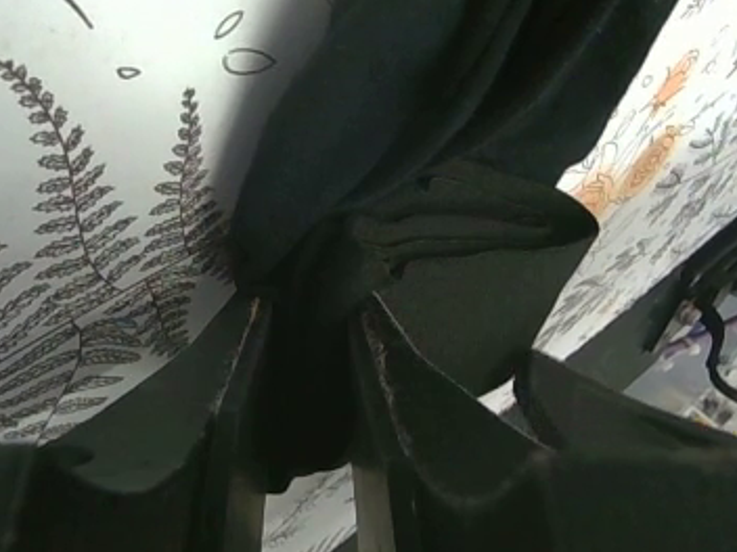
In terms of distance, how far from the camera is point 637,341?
0.46 meters

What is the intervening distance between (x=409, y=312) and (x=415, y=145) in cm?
3.7

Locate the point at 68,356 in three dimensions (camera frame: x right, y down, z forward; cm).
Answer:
(-4.8, 1.3, 13.0)

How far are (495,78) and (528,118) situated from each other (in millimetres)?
21

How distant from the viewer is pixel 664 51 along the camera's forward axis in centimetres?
22.6

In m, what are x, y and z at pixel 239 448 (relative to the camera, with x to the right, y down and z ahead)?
(-0.013, 0.017, 0.084)

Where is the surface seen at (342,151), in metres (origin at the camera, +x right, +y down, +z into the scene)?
(-0.004, -0.020, 0.131)

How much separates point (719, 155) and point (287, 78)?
10.55 inches

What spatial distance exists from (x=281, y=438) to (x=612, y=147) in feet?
0.49

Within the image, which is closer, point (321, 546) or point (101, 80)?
point (101, 80)

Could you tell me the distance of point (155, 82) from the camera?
106mm

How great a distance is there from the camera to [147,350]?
144mm

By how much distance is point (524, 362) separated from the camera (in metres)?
0.19

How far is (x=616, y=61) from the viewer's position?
169mm

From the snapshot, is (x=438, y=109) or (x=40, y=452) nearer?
(x=40, y=452)

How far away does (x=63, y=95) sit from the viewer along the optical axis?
0.319ft

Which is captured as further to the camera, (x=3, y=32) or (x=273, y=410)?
(x=273, y=410)

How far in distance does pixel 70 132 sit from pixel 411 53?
2.11 inches

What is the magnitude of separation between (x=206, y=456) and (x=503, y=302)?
0.381 feet

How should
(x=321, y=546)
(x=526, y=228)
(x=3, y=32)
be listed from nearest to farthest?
(x=3, y=32), (x=526, y=228), (x=321, y=546)

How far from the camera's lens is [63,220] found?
11.0 centimetres

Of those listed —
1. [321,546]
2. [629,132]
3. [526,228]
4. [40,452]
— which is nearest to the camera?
[40,452]

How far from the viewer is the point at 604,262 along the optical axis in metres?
0.32
